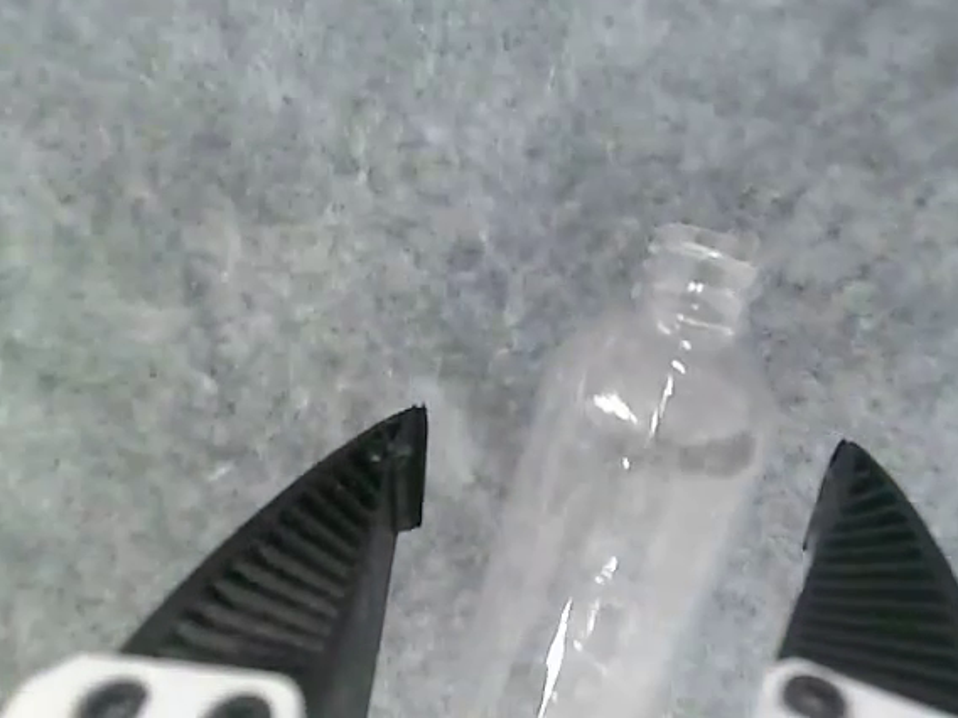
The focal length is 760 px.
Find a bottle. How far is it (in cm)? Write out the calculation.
Pixel: (645, 455)
Opposite edges: (523, 455), (736, 520)
Apparent size = √((736 - 523)² + (520 - 455)²) = 223 px
Real size ≈ 5.3 cm
Depth = focal length · real size / apparent size = 760 · 5.3 / 223 = 18.1 cm
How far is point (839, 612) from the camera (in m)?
0.089
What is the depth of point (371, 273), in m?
0.150
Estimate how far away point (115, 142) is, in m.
0.139
